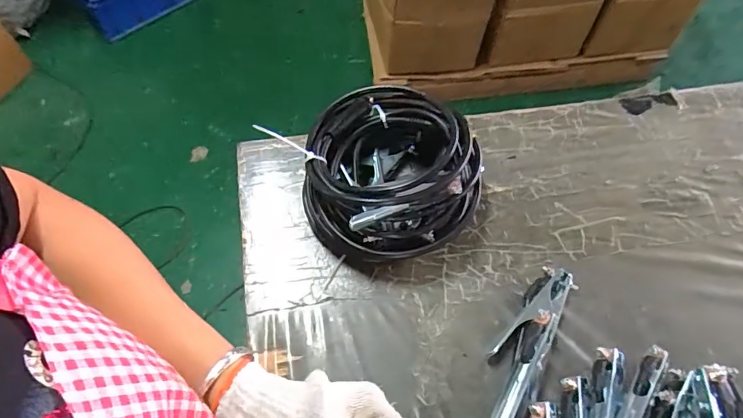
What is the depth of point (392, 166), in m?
0.500
